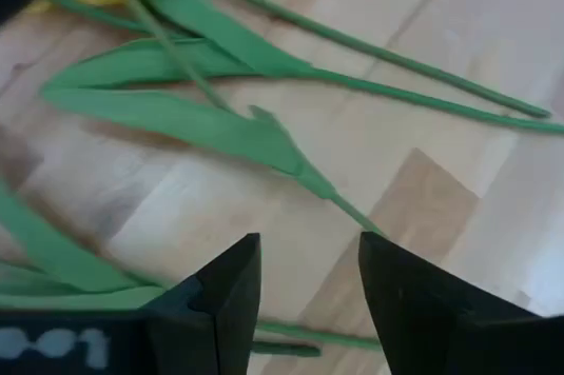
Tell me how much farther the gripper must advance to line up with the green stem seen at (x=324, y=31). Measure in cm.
9.7

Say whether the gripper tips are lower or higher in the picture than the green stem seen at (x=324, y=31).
lower

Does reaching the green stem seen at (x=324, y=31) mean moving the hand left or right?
right

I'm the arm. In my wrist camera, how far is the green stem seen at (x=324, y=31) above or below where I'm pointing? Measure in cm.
up: 7.2

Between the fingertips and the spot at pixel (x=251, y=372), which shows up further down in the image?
the spot at pixel (x=251, y=372)

